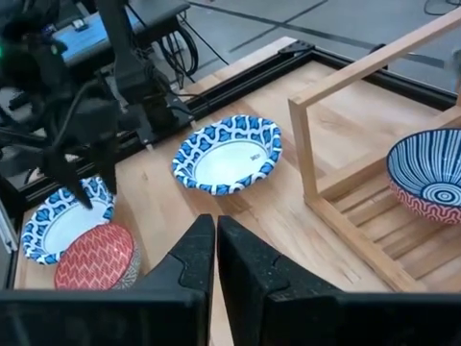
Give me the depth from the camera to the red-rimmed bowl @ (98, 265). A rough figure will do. approx. 416 mm
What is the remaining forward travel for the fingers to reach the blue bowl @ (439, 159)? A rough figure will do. approx. 254 mm
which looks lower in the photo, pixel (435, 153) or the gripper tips the gripper tips
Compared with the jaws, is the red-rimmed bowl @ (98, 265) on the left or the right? left
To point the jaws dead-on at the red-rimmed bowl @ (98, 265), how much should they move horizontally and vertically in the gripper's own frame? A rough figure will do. left by 133 mm, down by 202 mm
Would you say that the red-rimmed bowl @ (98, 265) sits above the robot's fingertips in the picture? no
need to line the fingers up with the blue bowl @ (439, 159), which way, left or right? right
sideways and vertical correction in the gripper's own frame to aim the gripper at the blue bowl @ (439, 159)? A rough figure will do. right by 285 mm, down by 54 mm
